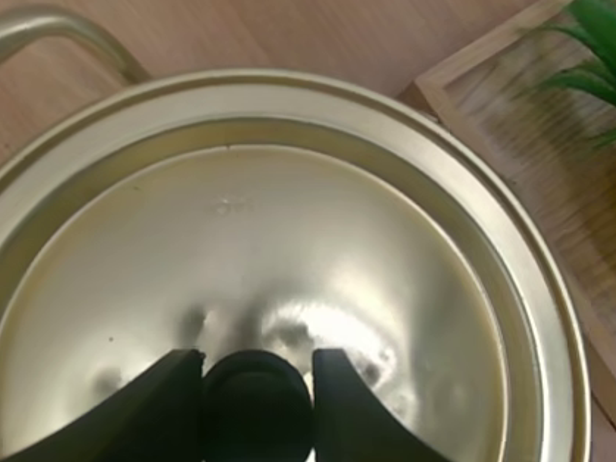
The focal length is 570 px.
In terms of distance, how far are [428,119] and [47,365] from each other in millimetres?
115

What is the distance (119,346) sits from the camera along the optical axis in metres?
0.142

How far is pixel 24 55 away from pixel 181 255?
12.5 cm

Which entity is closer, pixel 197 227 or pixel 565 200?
pixel 197 227

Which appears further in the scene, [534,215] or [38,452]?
[534,215]

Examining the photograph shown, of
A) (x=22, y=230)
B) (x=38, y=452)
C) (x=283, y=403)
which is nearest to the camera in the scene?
(x=38, y=452)

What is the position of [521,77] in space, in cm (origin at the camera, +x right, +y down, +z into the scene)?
(8.6, -6.2, 22.7)

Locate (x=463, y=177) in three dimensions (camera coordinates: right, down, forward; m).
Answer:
(0.042, -0.014, 0.152)

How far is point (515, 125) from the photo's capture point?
8.86 inches

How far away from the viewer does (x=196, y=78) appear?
0.479ft

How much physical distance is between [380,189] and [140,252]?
65mm

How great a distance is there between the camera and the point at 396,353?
146mm

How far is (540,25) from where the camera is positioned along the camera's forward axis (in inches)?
8.43

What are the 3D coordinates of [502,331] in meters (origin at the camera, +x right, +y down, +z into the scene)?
(0.052, 0.027, 0.151)

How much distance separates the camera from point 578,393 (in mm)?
147

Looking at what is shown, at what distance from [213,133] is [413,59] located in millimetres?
116

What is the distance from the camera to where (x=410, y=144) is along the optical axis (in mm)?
151

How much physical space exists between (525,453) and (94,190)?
0.426ft

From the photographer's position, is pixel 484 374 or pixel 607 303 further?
pixel 607 303

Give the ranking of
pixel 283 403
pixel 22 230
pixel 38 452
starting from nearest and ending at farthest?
1. pixel 38 452
2. pixel 283 403
3. pixel 22 230

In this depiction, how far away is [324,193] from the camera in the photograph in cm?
15.2

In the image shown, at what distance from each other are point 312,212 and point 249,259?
0.067 ft

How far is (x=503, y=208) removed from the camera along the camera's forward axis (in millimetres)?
152
